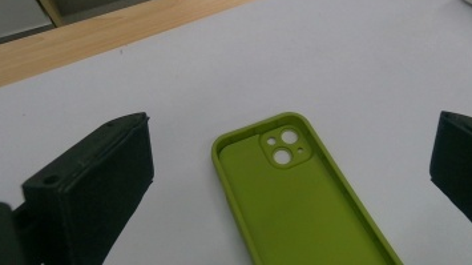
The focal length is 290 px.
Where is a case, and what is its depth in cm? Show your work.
Position in the image: (305, 199)
Endpoints: (246, 243), (345, 177)
Size in the image = √((345 - 246)² + (243 - 177)²) = 119 px
Actual size ≈ 7.7 cm
Depth = focal length × actual size / size in the image = 290 × 7.7 / 119 = 18.8 cm
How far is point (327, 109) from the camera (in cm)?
24.3
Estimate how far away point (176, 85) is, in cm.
25.5
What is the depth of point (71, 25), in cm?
33.3
